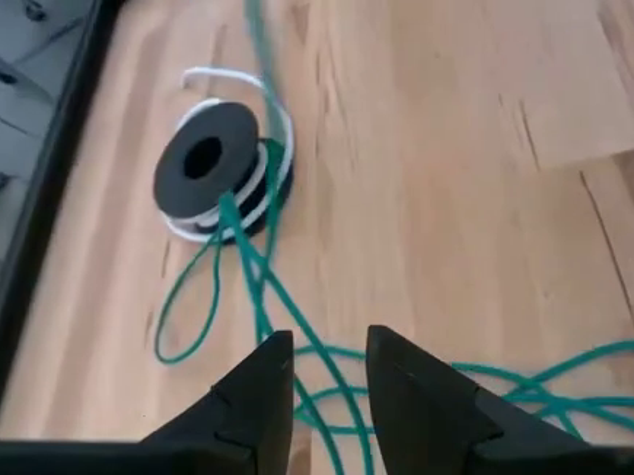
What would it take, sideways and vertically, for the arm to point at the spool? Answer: Shift 5.1cm to the left and 2.3cm up.
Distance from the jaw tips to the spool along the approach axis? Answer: Around 15.5cm forward.
